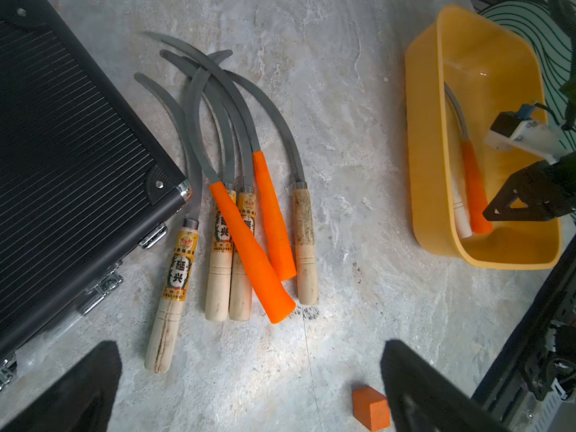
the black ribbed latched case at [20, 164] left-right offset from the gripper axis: Left: 17 cm.
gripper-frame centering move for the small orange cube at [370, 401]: Right: 14 cm / down: 25 cm.
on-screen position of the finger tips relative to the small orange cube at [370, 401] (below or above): Above.
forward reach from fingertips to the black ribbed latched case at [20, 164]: 12 cm.
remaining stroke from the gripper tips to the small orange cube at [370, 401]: 12 cm.
